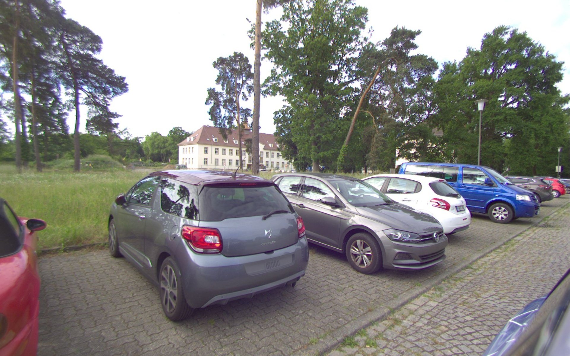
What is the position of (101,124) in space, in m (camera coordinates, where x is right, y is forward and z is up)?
(-24.07, 39.47, 6.43)

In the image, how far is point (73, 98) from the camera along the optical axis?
35652mm

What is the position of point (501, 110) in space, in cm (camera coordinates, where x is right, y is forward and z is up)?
(3573, 4778, 1001)

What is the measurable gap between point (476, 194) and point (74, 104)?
4103 centimetres

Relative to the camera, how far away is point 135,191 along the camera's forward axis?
433 centimetres

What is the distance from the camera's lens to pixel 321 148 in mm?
43636

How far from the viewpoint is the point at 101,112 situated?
134ft

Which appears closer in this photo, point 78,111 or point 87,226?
point 87,226

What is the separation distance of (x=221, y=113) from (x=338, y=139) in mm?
22557

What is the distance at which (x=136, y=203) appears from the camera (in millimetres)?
4127

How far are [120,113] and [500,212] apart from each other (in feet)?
149

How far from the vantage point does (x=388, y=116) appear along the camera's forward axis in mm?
38786

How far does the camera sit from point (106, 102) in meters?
41.4

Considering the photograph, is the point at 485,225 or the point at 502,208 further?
the point at 502,208

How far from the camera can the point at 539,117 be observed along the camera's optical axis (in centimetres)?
4646

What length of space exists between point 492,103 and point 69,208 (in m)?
60.0

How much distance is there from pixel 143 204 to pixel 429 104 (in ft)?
175

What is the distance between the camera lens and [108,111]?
133 ft

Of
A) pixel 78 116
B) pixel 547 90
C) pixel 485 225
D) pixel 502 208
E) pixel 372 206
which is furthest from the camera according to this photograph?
pixel 547 90

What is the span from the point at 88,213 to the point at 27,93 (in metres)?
49.4

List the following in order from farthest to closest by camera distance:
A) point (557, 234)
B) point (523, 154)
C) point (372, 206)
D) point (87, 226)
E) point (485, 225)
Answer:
point (523, 154) > point (485, 225) > point (557, 234) > point (87, 226) > point (372, 206)

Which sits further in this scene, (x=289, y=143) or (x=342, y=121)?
(x=289, y=143)

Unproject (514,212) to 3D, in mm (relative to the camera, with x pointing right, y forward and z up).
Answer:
(7689, 9720, -1209)
